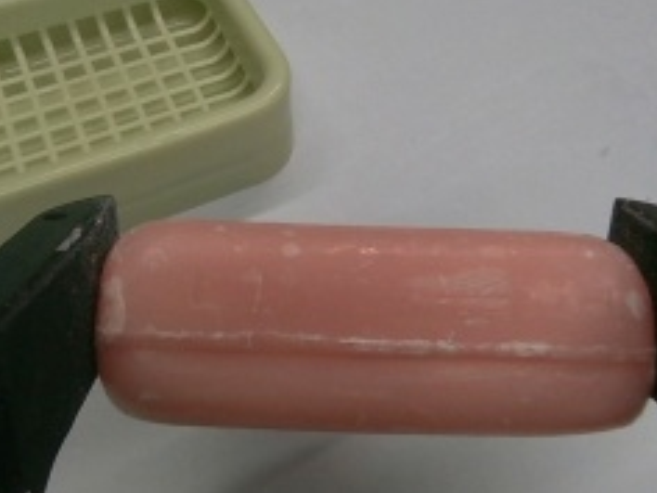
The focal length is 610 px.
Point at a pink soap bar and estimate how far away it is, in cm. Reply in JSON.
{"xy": [276, 327], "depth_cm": 7.8}
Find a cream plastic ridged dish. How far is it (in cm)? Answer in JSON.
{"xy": [84, 84], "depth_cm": 20.3}
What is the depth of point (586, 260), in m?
0.082
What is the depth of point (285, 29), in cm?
24.3
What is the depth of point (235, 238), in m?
0.084
